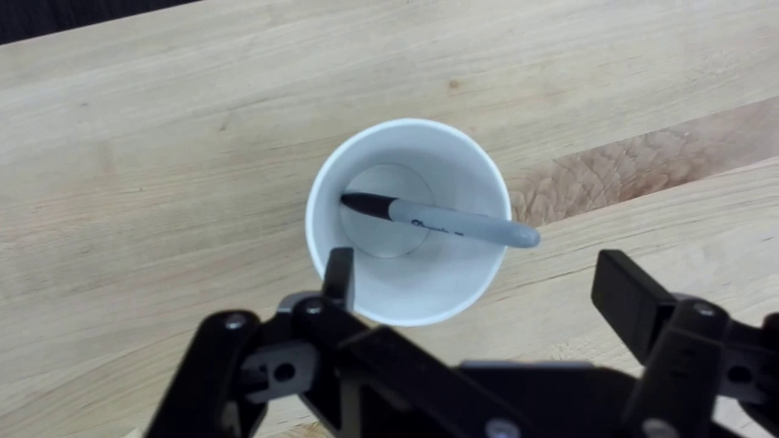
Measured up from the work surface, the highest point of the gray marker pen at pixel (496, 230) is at 126 millimeters.
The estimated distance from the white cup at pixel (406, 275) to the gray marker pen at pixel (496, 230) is 81 millimeters.
